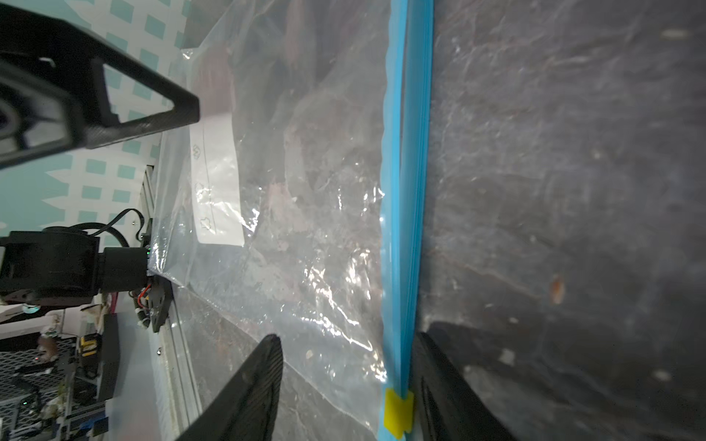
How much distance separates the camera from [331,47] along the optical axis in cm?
15.5

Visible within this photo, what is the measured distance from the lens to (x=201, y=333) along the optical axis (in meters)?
0.252

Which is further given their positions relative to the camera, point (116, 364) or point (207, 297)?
point (116, 364)

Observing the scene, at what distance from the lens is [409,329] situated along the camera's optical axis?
0.323 feet

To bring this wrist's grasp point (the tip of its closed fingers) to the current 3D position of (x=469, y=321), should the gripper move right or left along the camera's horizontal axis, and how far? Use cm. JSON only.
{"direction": "right", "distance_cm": 4.4}

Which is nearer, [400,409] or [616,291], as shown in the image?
[616,291]

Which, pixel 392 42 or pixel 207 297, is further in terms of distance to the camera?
pixel 207 297

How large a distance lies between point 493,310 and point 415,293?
0.027 meters

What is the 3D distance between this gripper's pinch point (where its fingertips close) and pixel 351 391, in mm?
39

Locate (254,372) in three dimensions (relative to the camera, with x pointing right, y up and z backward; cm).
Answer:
(-2.7, -4.5, -7.3)

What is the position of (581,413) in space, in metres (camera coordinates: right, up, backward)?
(0.063, -0.051, -0.066)

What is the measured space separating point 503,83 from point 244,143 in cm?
20.6

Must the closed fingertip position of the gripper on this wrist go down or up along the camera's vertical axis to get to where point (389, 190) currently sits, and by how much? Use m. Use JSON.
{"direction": "up", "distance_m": 0.059}

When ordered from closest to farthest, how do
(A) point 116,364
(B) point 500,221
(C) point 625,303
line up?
(C) point 625,303 < (B) point 500,221 < (A) point 116,364

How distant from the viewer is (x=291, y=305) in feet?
0.513

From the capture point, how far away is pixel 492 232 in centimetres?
8.5

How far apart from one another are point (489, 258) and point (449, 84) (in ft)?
0.215

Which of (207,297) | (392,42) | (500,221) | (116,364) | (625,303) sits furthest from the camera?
(116,364)

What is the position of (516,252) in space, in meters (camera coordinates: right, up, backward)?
(0.055, -0.013, -0.080)

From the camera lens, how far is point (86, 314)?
0.721 m

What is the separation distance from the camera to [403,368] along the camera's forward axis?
0.096 metres

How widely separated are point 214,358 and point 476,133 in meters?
0.263

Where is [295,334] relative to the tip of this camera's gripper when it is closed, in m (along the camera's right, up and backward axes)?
(-0.030, -0.020, -0.056)

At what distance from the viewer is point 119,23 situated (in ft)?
1.534

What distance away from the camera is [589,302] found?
67 mm

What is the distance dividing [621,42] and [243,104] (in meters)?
0.248

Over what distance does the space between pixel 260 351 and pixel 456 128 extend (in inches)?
4.10
